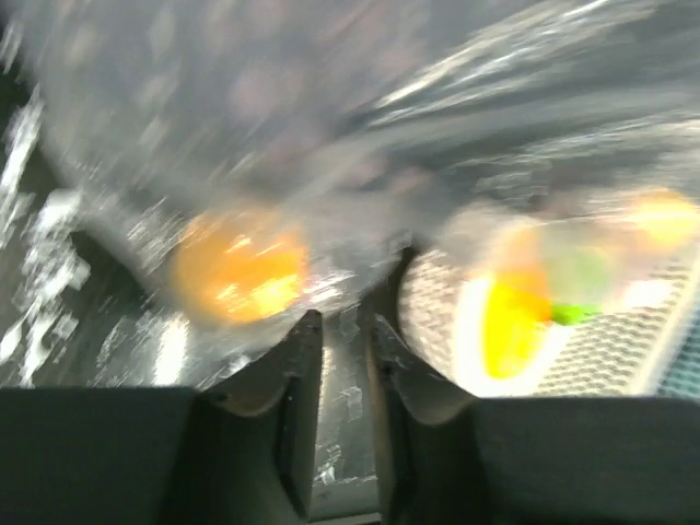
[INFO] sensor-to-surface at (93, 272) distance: 21.5 centimetres
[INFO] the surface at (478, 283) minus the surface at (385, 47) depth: -4.8 centimetres
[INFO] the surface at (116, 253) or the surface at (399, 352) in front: the surface at (399, 352)
